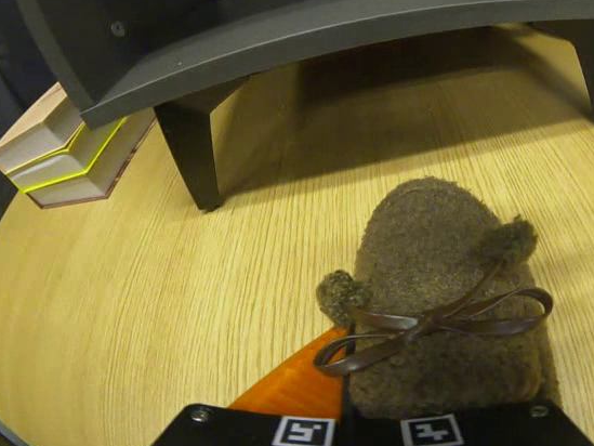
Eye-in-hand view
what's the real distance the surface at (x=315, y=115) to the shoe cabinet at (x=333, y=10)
5.2 inches
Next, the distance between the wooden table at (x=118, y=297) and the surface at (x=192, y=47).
7.3 inches
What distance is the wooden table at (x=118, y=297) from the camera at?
8.6 inches
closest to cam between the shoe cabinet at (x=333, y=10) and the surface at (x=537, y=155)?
the shoe cabinet at (x=333, y=10)
